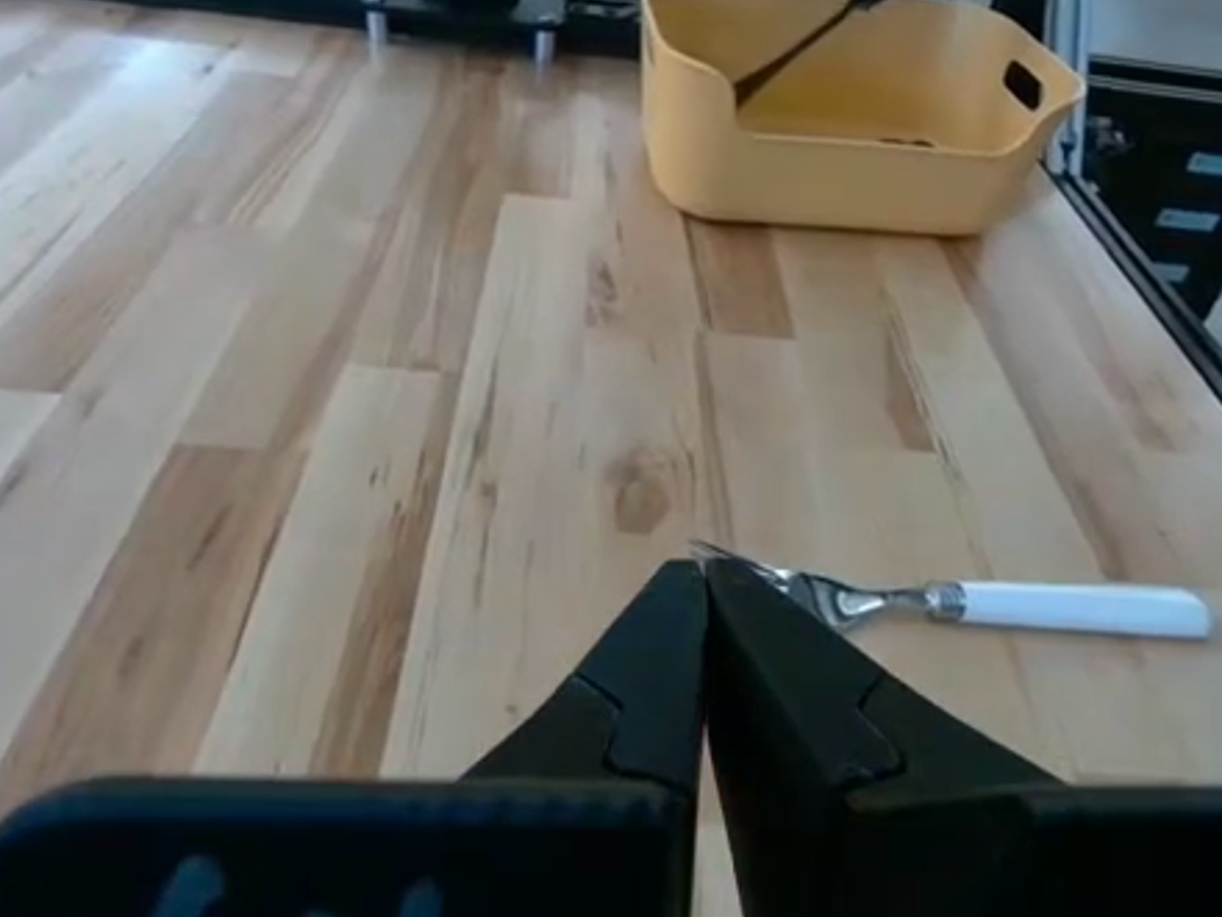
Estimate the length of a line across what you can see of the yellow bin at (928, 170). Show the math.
Actual size: about 19.1 cm
Opposite edges: (646, 89), (1054, 131)
Size in the image = sqrt((1054 - 646)^2 + (131 - 89)^2) = 410 px
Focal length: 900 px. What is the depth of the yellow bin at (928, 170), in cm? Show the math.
Depth = focal length * actual size / size in the image = 900 * 19.1 / 410 = 41.9 cm
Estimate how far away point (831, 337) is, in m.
0.382
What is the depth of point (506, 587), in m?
0.265
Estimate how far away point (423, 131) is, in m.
0.482
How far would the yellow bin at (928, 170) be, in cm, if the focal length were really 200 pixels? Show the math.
Depth = focal length * actual size / size in the image = 200 * 19.1 / 410 = 9.3 cm
